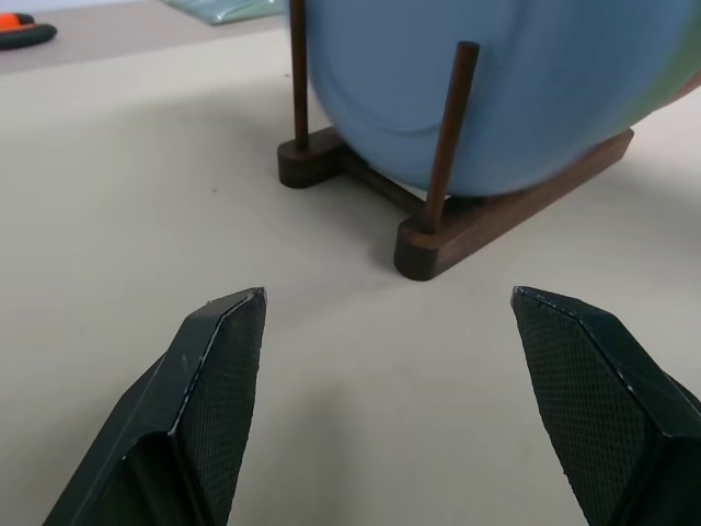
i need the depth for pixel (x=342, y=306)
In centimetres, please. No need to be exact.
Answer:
17
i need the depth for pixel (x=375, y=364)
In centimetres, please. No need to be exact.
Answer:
15
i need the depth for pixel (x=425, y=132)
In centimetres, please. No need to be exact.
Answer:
18
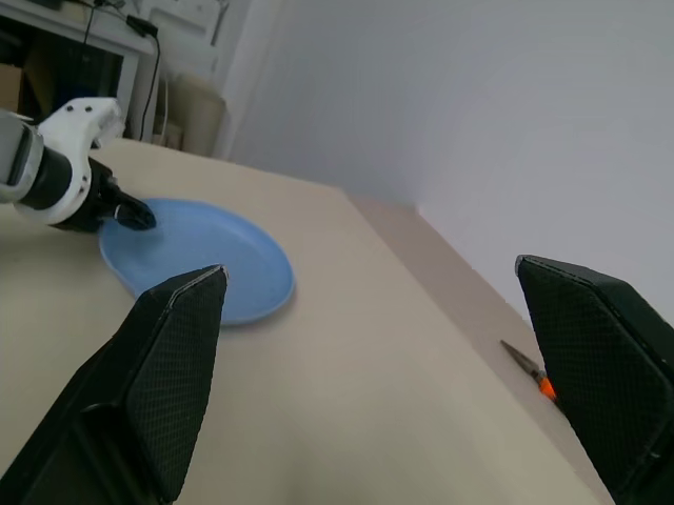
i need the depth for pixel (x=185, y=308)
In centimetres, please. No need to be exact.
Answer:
8
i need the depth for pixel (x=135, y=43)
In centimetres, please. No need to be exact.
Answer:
103
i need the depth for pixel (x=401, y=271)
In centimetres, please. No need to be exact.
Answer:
62
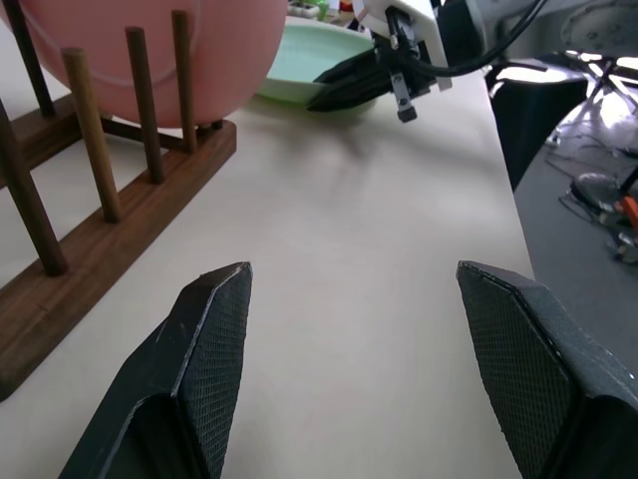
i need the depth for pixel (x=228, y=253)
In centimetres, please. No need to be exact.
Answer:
21
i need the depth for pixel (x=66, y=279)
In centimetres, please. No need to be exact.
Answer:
16
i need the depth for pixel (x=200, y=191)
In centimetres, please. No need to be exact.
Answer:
24
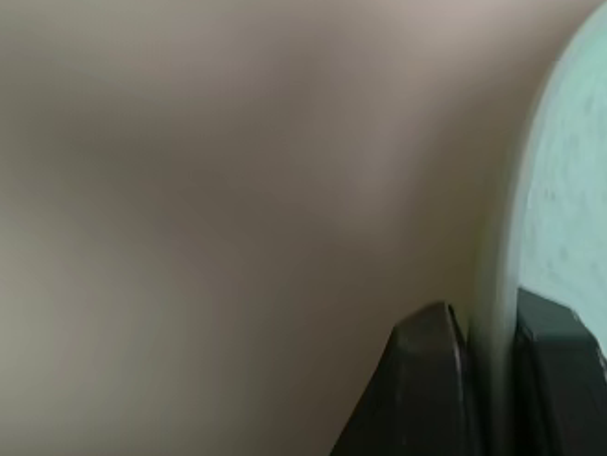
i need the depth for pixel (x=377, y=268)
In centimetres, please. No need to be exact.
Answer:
11
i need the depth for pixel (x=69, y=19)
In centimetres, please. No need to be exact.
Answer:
11
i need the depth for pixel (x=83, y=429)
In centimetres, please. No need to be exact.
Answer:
9
